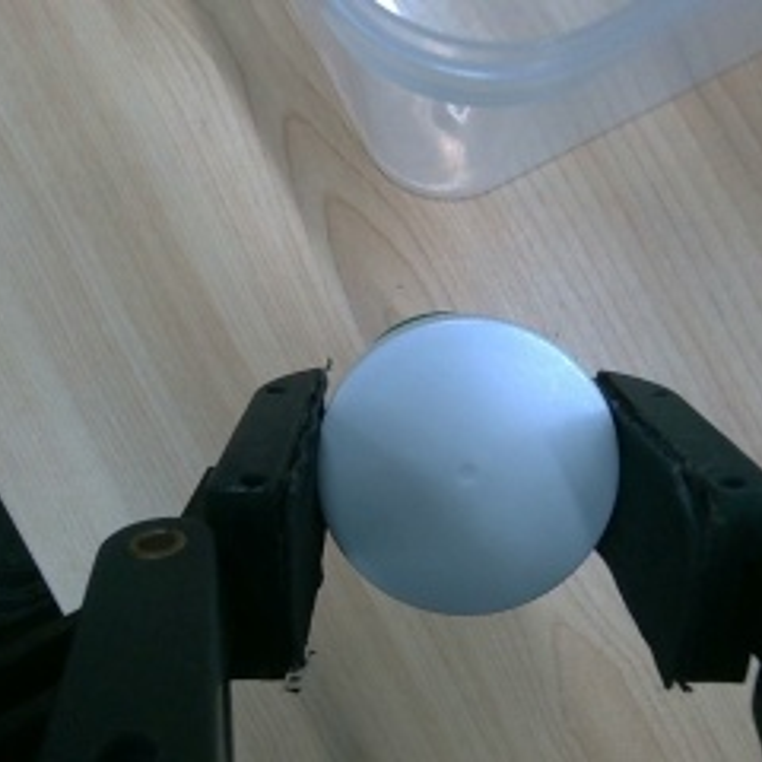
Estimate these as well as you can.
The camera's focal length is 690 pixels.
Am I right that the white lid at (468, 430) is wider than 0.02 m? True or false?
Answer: True.
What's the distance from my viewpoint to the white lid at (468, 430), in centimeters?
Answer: Somewhere near 8.5 cm.
